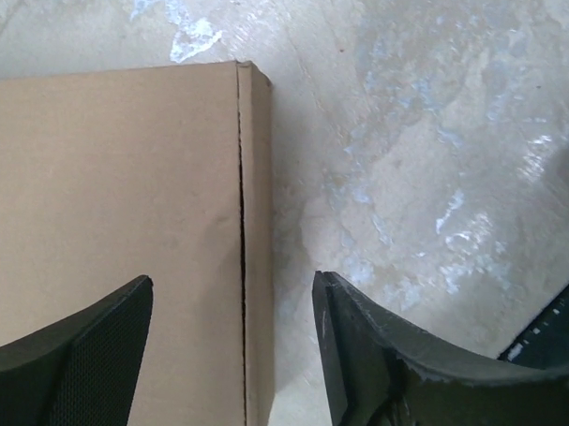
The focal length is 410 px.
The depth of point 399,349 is 8.3 cm.
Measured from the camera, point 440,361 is 7.5 cm away.
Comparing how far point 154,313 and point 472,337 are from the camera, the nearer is point 154,313.
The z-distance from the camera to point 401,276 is 23.1 cm.
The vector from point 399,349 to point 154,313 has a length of 8.1 cm.
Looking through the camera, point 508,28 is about 21.4 cm away.
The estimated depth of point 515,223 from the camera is 22.2 cm.
